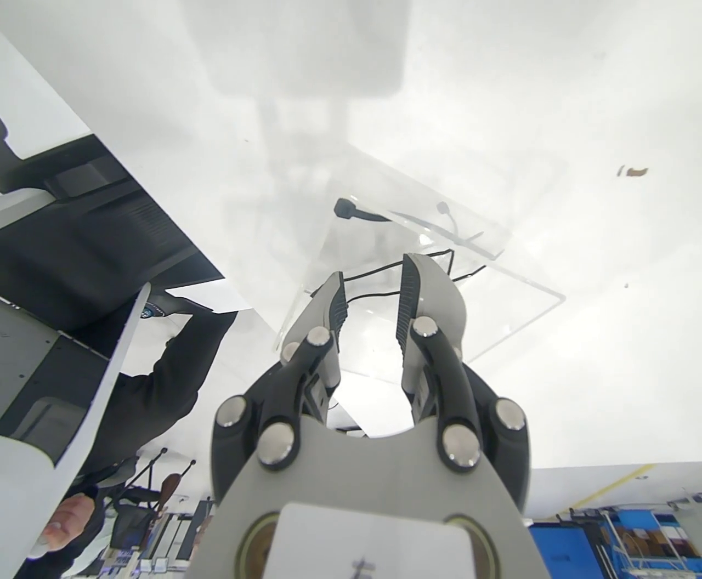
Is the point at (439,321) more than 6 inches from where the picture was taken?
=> No
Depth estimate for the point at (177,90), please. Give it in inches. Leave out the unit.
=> 3.5
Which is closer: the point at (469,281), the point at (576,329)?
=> point at (469,281)
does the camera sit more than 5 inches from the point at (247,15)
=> No
